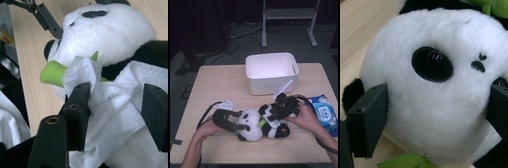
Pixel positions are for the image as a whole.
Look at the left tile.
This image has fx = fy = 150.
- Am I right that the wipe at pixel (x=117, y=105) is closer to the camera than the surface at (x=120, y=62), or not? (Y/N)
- Y
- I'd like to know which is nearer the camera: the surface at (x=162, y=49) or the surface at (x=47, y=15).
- the surface at (x=162, y=49)
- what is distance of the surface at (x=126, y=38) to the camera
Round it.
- 14 cm
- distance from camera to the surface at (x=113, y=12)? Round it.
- 16 cm
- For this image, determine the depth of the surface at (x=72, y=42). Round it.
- 14 cm
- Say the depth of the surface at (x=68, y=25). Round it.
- 16 cm
